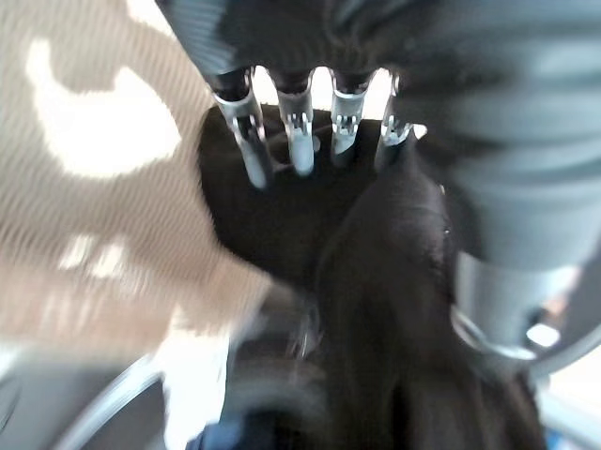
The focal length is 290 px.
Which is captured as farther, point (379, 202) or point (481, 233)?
point (379, 202)

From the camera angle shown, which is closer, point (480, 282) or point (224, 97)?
point (480, 282)

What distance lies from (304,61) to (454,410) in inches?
4.09

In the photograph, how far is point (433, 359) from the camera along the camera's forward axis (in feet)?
0.299

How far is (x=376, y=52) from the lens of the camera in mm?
57

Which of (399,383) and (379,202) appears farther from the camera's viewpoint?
(379,202)

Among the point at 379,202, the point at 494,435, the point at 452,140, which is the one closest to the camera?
the point at 452,140

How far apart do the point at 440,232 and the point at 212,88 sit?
9.3 cm

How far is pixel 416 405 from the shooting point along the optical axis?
85 mm

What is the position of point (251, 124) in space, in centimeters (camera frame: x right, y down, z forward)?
(-2.3, -4.8, 11.8)

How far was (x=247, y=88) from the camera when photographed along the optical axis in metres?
0.100

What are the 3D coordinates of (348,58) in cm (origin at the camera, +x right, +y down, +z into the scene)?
(0.9, -4.2, 6.6)

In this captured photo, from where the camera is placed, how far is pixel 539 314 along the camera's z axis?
0.068 meters

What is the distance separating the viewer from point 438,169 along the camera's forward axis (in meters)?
0.062

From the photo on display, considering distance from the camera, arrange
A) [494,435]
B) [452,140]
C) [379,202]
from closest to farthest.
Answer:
[452,140], [494,435], [379,202]

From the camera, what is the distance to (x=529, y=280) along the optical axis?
6.3 centimetres

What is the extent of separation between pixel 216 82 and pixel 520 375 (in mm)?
132

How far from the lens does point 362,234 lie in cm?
12.1

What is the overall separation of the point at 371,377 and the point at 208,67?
0.369ft

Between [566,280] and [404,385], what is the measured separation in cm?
5.2

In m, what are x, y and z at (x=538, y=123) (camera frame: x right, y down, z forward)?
(0.036, -0.019, 0.046)

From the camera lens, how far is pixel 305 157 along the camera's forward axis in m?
0.146

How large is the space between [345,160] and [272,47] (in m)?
0.087
